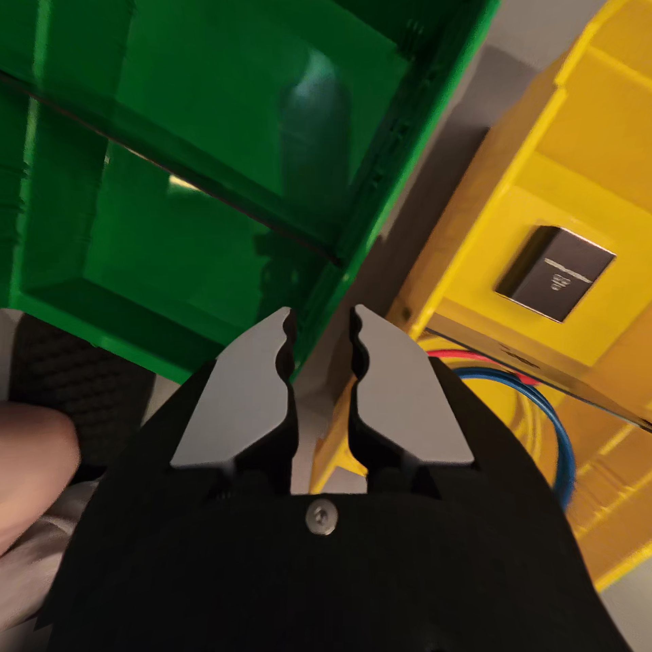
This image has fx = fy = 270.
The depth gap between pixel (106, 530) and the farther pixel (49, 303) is 15.0 centimeters.
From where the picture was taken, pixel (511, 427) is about 27.3 centimeters away.
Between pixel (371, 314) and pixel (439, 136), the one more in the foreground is pixel (371, 314).
